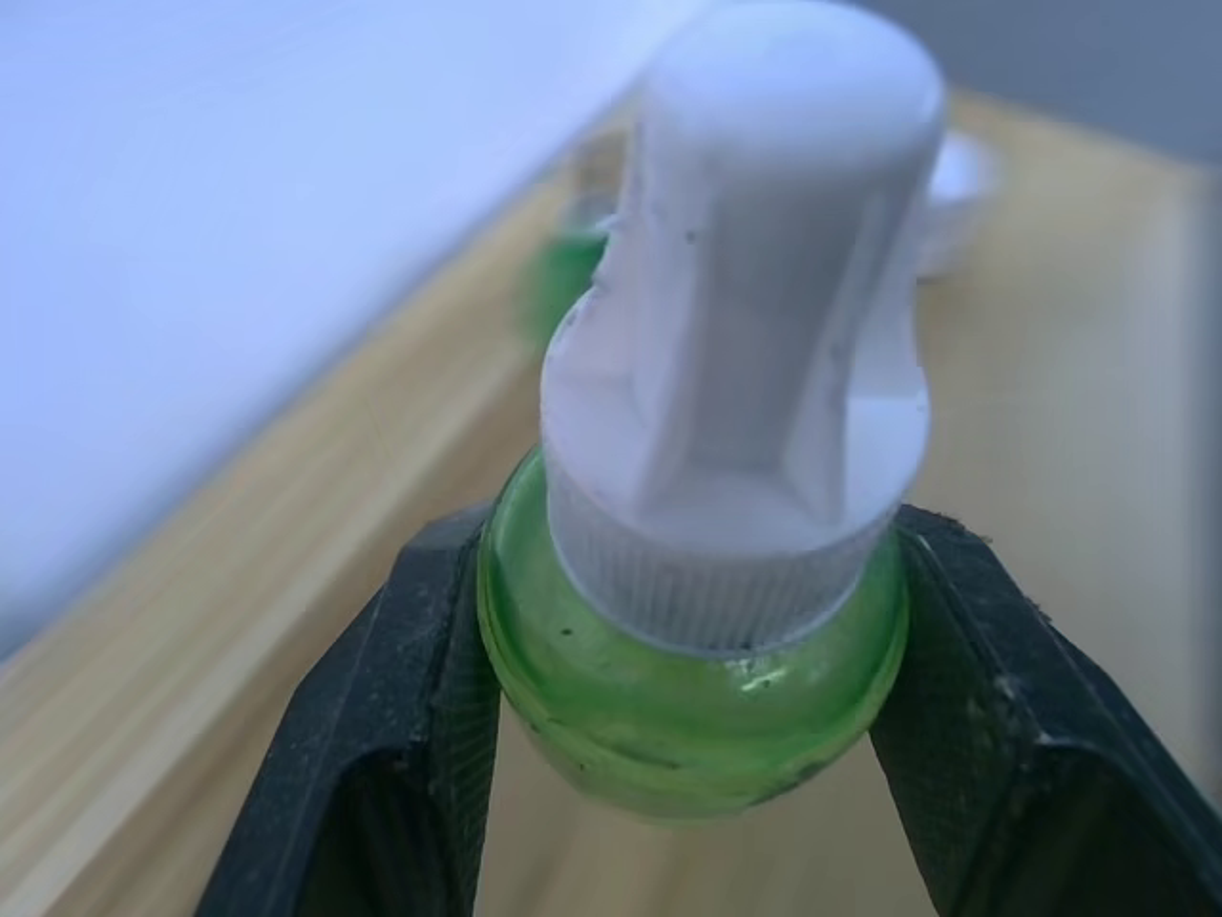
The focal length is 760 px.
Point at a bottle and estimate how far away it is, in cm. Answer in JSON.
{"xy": [694, 606], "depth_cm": 5.8}
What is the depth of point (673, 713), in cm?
6.2
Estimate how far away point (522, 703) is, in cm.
6.8
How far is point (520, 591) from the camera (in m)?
0.067
